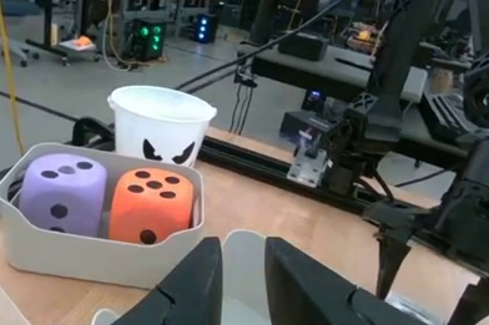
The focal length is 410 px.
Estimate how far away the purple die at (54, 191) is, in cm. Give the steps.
Real span ≈ 8.0 cm
Endpoints: (22, 186), (104, 199)
Span in pixels = √((104 − 22)² + (199 − 186)²) = 83 px
Distance = focal length × real span / span in pixels = 410 × 8.0 / 83 = 39.5 cm
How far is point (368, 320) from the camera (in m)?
0.062
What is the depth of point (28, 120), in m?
2.737
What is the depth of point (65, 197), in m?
0.394
